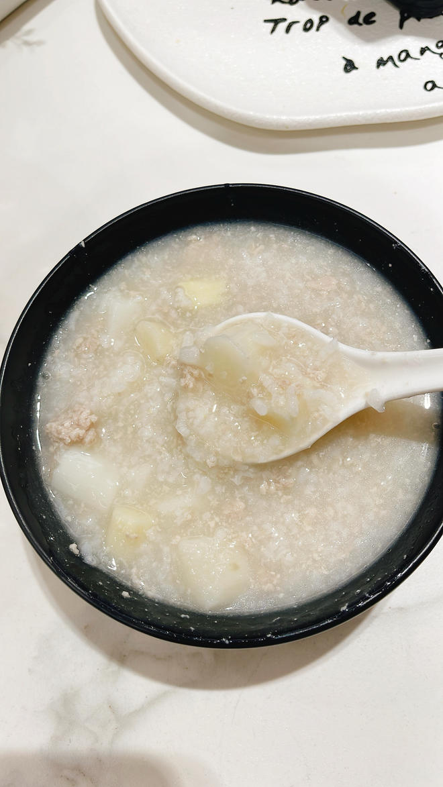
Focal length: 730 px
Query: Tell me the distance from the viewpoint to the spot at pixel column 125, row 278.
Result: 25.5 centimeters.
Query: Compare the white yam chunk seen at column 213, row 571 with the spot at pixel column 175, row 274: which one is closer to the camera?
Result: The white yam chunk seen at column 213, row 571.
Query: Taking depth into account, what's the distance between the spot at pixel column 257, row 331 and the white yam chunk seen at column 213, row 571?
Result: 7.5 centimeters.
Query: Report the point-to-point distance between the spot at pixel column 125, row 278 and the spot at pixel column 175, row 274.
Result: 1.8 centimeters.
